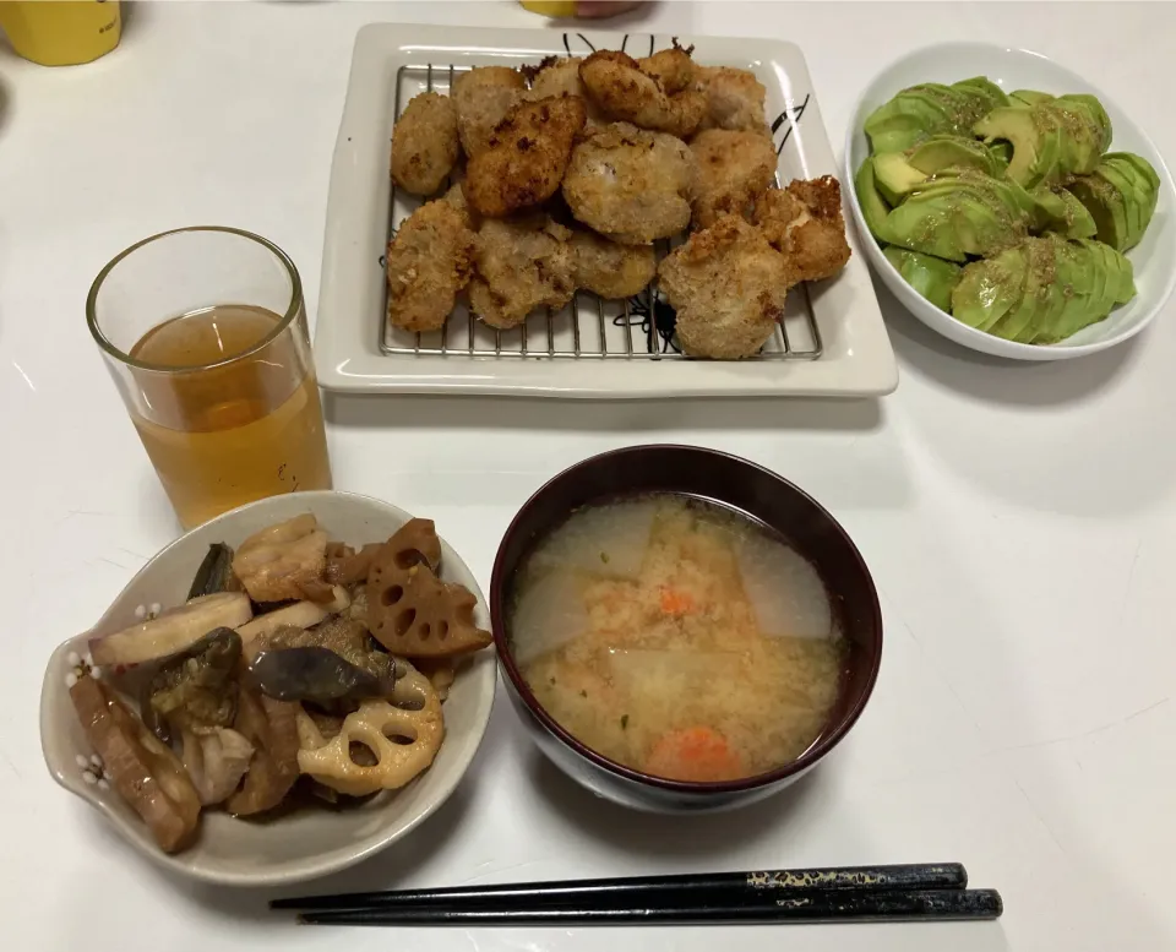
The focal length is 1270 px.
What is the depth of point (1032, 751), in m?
0.45
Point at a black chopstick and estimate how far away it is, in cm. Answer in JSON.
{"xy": [695, 914], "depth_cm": 40.0}
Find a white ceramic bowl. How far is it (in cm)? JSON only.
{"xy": [298, 830], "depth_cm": 37.9}
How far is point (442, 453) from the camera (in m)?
0.51
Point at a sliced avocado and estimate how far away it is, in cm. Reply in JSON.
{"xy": [961, 216], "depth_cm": 56.3}
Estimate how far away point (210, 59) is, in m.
0.66
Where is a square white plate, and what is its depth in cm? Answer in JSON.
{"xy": [629, 347], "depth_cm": 54.5}
